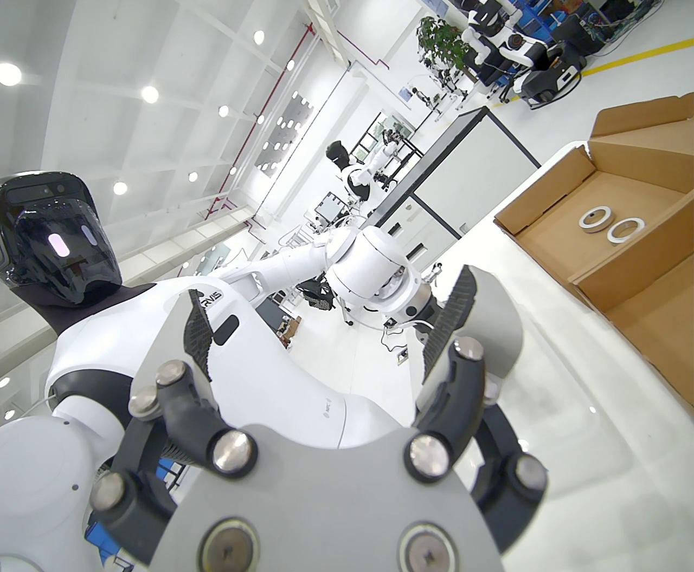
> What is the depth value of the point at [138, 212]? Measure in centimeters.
~442.9 cm
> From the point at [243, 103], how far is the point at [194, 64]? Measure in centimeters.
~135.6 cm
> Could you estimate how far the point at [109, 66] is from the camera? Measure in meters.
~2.700 m
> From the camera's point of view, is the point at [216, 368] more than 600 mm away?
No
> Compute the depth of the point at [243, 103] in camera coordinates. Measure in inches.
~190.8 in
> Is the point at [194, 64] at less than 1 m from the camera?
No
